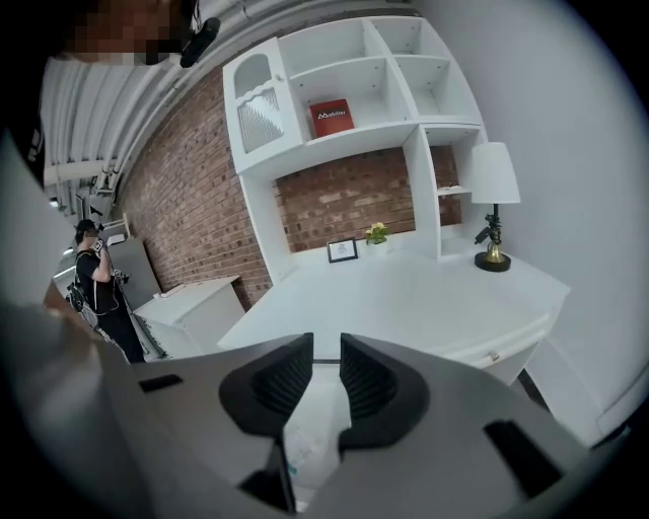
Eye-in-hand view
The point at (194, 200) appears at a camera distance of 38in.
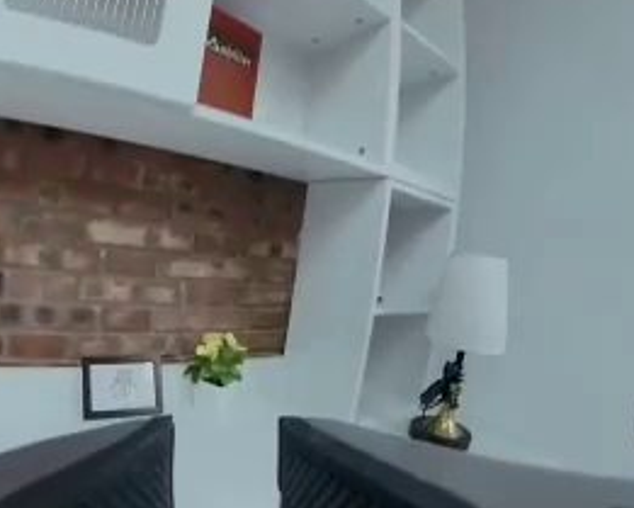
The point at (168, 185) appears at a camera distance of 28in.
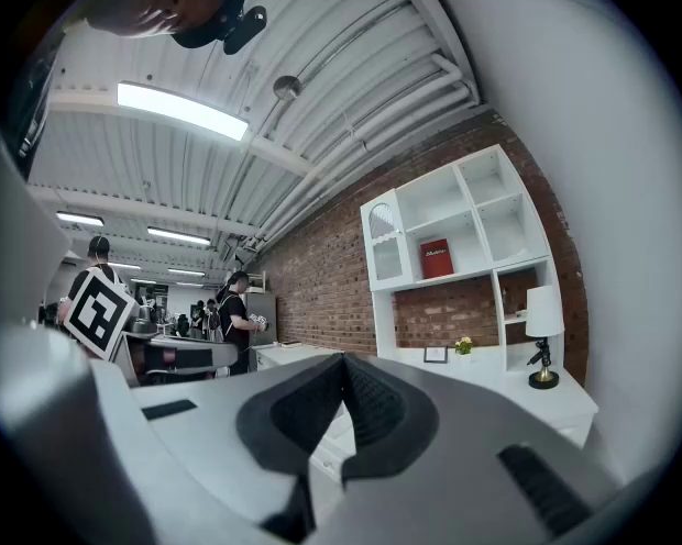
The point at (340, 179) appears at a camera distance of 69in.
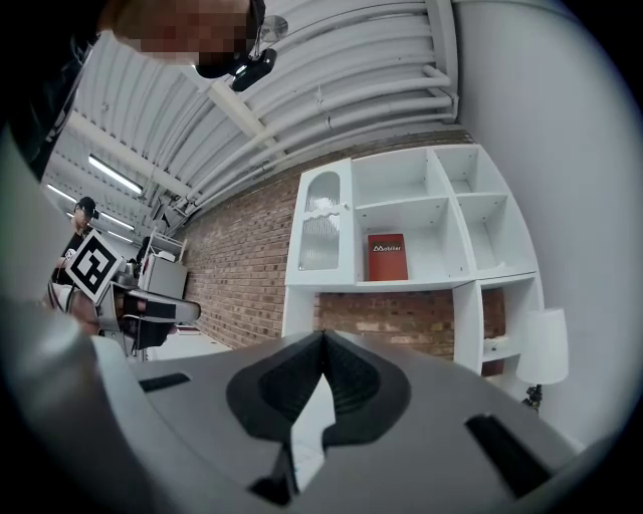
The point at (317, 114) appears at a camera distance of 39in.
